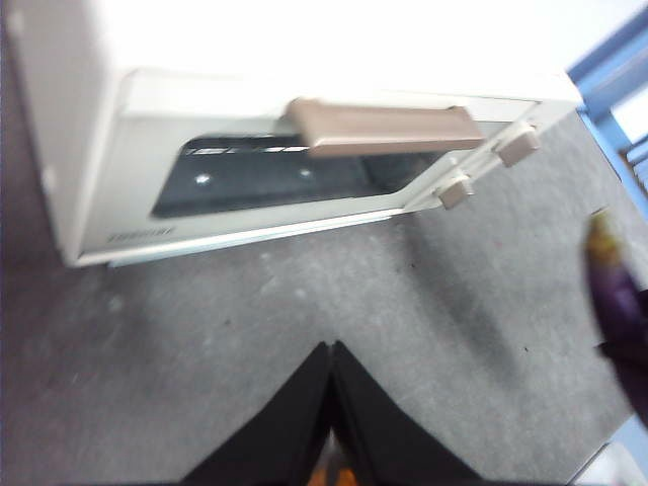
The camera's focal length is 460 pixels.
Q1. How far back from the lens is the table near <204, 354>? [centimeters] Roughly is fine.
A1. It's 34 centimeters away.

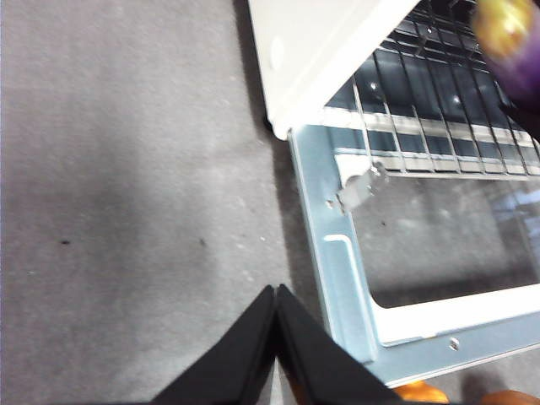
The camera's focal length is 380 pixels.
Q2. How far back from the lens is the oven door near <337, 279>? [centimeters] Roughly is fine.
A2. It's 22 centimeters away.

